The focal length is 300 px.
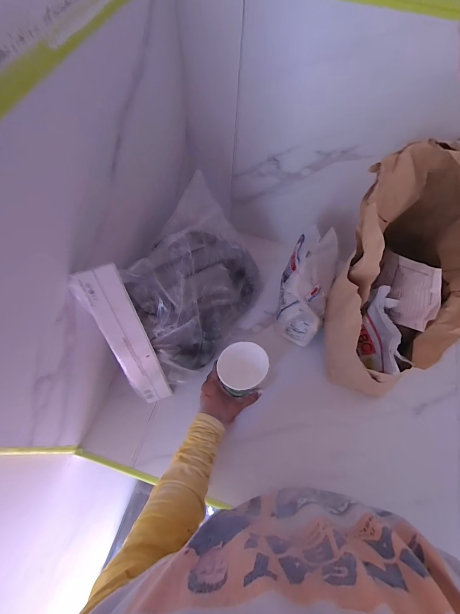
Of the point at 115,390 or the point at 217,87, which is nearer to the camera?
the point at 217,87

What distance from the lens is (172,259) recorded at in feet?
1.67

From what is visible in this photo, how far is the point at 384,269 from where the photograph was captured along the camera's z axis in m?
0.55

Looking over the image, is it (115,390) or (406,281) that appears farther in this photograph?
(115,390)

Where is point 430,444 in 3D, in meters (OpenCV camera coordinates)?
(0.412, 0.282, 0.617)

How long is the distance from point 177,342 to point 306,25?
1.742 ft

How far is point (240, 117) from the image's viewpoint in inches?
21.83

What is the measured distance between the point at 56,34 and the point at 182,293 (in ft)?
1.06

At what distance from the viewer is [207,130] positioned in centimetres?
60.2

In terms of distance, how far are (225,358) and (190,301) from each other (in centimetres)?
12.0

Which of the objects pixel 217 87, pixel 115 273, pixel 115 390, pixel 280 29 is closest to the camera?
pixel 115 273

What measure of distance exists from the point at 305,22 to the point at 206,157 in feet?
0.88

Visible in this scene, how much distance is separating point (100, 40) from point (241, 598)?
1.790ft

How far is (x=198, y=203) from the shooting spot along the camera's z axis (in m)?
0.57

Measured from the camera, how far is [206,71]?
0.52 m

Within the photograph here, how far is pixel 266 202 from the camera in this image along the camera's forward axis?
711 mm

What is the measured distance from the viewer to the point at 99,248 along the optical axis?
0.45 meters

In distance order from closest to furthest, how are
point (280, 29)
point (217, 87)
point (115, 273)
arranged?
point (115, 273) → point (280, 29) → point (217, 87)

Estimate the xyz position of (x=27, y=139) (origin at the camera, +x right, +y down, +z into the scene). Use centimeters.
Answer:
(-20.7, -17.1, 30.7)

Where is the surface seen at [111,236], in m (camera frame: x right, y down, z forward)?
(-0.186, -0.111, 0.470)

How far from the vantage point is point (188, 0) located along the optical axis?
43.8 centimetres

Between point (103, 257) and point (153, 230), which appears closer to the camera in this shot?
point (103, 257)

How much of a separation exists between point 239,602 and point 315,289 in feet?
1.53
